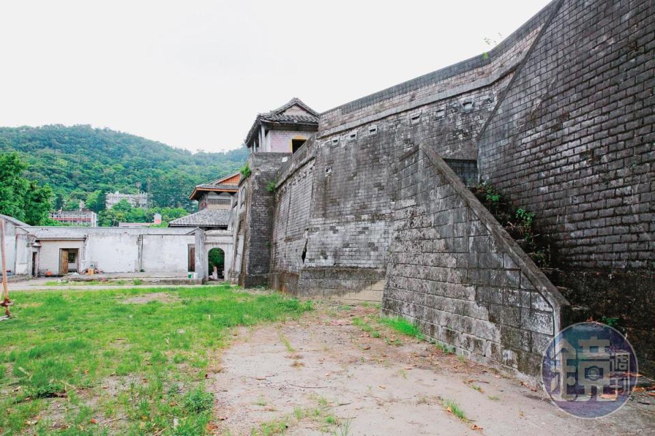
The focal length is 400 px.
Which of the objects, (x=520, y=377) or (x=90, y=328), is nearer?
(x=520, y=377)

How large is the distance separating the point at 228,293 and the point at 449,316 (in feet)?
37.3

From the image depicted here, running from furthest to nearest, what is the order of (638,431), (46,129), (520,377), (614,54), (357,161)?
1. (46,129)
2. (357,161)
3. (614,54)
4. (520,377)
5. (638,431)

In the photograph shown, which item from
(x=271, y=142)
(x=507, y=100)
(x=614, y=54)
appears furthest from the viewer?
(x=271, y=142)

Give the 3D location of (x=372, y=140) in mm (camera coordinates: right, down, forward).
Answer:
(1458, -2488, 12969)

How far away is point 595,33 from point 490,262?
3617 millimetres

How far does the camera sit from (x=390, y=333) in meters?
7.11

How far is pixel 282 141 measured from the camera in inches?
899

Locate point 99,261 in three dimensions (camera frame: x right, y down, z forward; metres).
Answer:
(-14.61, 2.78, 25.92)

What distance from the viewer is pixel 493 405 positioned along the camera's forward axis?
3.88 metres

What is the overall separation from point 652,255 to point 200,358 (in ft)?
19.0

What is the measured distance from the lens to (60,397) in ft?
13.7

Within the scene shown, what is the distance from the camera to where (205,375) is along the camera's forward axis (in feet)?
15.8

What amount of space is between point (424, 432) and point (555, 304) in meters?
2.01

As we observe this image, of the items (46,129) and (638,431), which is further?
(46,129)

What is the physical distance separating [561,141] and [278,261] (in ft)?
47.6

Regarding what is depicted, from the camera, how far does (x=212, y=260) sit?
33.2 metres

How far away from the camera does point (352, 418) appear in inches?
141

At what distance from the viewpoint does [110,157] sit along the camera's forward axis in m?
73.3

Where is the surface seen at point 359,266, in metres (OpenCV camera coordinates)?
(1.03, 1.52, 12.77)

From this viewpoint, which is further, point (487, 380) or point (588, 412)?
point (487, 380)

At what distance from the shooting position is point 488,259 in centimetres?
529

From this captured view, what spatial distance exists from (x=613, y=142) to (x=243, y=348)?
19.8ft
